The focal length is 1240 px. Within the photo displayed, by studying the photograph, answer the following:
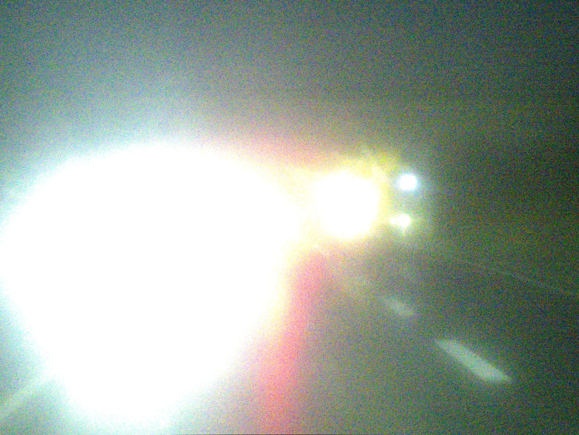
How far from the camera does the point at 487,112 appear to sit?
5683 centimetres

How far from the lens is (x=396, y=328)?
57339mm

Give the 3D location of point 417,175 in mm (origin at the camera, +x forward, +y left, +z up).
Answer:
(57305, -5879, 1895)

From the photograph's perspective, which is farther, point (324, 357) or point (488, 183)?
point (488, 183)

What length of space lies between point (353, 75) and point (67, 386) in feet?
157

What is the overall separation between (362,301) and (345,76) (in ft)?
33.9

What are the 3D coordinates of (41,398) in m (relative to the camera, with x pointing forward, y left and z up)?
(9.42, 1.89, -1.36)

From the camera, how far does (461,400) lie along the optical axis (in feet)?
30.1

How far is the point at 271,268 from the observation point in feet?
88.0

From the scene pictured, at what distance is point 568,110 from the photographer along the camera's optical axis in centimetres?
5749

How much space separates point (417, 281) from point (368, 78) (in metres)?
9.54

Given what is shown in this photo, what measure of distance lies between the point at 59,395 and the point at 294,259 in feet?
57.4

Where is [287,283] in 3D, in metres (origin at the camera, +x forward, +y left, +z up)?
(26.79, 0.04, -1.42)

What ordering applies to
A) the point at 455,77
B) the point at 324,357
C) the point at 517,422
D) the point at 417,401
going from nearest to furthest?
the point at 517,422 → the point at 417,401 → the point at 324,357 → the point at 455,77

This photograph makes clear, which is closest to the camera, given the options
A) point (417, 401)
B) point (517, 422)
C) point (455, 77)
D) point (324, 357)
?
point (517, 422)

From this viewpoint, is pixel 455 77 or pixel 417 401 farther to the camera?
pixel 455 77

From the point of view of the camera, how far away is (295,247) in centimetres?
2686

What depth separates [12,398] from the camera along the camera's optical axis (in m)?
9.14

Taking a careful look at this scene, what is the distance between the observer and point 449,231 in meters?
57.1

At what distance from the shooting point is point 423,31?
56.7m

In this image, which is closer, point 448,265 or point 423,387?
point 423,387

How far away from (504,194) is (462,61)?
6346 millimetres

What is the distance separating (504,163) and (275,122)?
12004 millimetres
